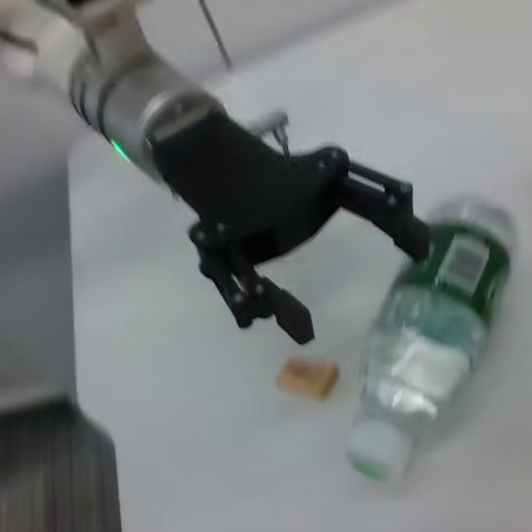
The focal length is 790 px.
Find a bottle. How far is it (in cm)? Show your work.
Position in the image: (427, 339)
Opposite edges: (379, 314), (475, 362)
Apparent size = sqrt((475 - 379)**2 + (362 - 314)**2) = 107 px
Real size ~ 5.7 cm
Distance = focal length * real size / apparent size = 790 * 5.7 / 107 = 42.1 cm
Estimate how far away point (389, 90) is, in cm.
70.0
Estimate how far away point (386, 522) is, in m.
0.398
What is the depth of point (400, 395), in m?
0.399
